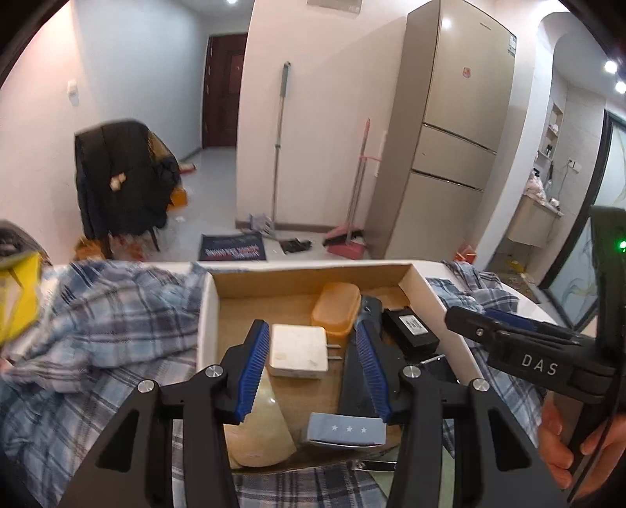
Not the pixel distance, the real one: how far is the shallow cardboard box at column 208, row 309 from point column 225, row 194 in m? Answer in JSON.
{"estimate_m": 2.247}
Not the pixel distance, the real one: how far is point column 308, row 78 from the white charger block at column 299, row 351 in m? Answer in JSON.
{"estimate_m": 1.490}
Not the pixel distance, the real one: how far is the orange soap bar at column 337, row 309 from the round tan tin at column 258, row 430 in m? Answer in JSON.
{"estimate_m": 0.149}
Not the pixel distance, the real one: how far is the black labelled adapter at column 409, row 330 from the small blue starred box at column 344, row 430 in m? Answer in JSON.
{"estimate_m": 0.134}
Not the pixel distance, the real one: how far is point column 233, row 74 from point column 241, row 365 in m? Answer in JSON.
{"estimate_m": 4.305}
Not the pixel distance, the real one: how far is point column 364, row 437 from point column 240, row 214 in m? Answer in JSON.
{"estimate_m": 1.708}
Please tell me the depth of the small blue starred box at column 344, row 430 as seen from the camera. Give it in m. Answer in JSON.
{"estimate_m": 0.114}
